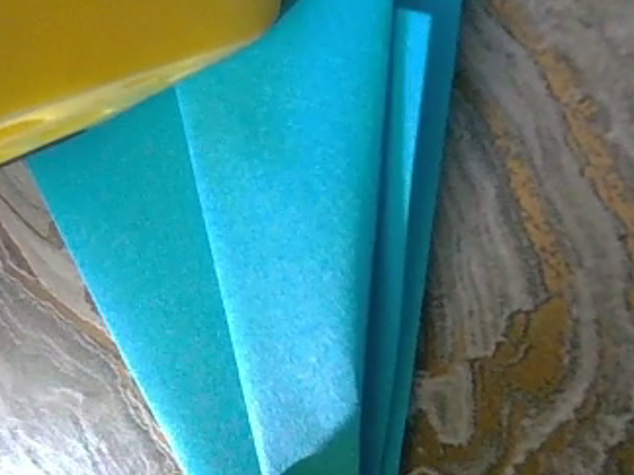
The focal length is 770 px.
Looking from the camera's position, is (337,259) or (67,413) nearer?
(337,259)

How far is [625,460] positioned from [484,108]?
3.3cm

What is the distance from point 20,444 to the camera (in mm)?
136

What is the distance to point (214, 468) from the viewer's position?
9.7 cm

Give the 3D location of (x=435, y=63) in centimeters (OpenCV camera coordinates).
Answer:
(1.0, -1.6, 7.0)

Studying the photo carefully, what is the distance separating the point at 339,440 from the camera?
8.3 cm

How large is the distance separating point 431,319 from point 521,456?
0.050 ft

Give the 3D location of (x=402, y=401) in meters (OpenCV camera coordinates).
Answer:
(0.009, 0.017, 0.081)

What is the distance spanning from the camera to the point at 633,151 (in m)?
0.07

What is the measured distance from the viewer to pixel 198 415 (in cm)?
9.6

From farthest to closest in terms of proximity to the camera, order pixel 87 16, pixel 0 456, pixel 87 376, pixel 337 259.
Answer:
pixel 0 456 > pixel 87 376 > pixel 337 259 > pixel 87 16

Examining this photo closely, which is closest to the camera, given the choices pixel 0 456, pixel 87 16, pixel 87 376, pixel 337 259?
pixel 87 16

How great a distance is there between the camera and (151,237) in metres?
0.10

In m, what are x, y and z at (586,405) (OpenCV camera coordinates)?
(0.024, 0.015, 0.071)

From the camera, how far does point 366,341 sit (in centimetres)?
8.0

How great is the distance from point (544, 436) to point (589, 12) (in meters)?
0.04

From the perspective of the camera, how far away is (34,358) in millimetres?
127

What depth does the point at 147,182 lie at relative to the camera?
0.09m

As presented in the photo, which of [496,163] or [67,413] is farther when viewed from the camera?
[67,413]

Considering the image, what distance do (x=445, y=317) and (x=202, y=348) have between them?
0.03 metres

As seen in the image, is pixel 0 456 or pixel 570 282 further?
pixel 0 456

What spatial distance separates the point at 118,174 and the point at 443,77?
0.05 m
